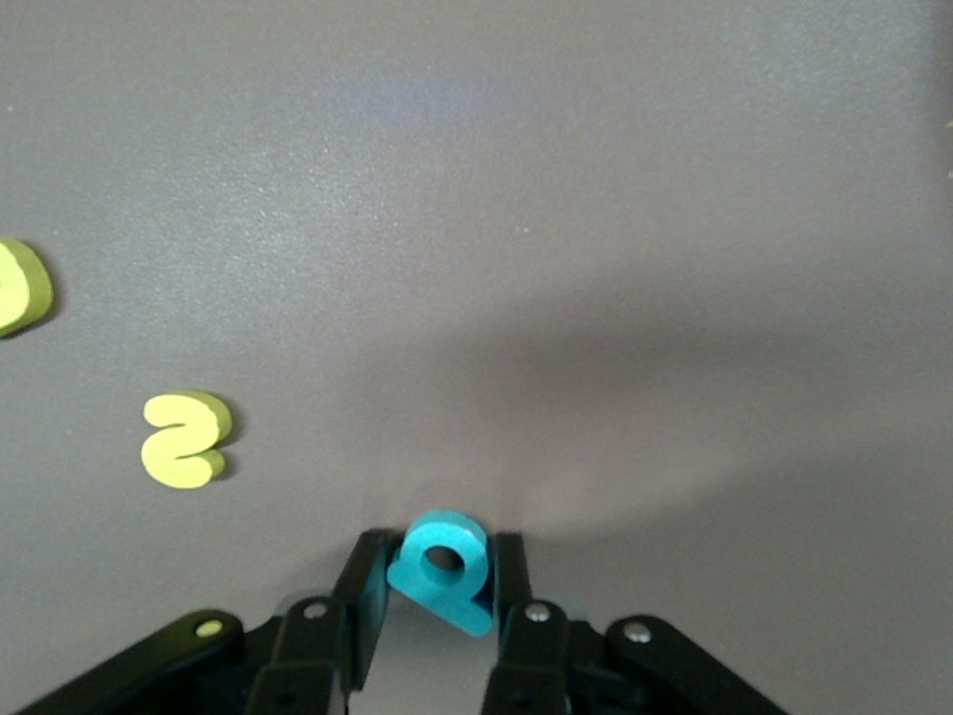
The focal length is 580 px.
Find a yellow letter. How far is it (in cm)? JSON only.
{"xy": [180, 458], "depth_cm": 14.8}
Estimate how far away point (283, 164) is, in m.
0.145
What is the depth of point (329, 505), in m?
0.156
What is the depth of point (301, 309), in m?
0.150
